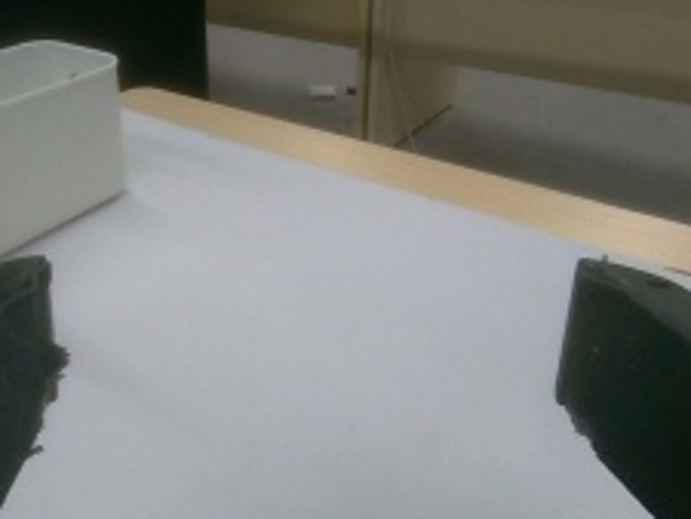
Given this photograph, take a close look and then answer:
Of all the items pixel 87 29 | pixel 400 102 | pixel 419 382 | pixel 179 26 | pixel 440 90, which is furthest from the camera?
pixel 440 90

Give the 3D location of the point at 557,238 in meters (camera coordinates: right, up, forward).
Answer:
(0.124, 0.013, 0.420)

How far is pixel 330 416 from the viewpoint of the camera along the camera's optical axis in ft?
0.973

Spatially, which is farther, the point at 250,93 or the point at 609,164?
the point at 250,93

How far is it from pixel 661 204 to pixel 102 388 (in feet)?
6.141

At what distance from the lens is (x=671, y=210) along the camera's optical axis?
187.8 cm

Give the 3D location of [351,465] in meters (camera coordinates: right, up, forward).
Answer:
(0.002, -0.084, 0.276)

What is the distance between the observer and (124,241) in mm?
407

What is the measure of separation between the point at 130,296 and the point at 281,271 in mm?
87

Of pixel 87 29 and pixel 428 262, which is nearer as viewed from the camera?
pixel 428 262

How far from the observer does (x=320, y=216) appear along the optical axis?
1.432 feet

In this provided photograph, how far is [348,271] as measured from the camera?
38.8 centimetres

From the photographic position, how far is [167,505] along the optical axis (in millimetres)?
253

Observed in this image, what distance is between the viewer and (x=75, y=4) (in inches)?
48.64

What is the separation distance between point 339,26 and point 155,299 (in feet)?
5.522

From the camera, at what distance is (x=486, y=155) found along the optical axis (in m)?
2.160

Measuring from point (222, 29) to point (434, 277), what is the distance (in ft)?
7.562

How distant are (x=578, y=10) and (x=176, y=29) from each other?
93.5 cm

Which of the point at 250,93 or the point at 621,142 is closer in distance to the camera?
the point at 621,142

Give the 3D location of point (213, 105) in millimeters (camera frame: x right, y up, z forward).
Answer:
(-133, 154, 656)

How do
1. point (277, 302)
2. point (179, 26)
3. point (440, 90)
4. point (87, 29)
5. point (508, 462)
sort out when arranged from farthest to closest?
point (440, 90), point (179, 26), point (87, 29), point (277, 302), point (508, 462)

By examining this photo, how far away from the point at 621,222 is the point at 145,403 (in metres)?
0.331

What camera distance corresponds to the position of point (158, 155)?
50.6cm
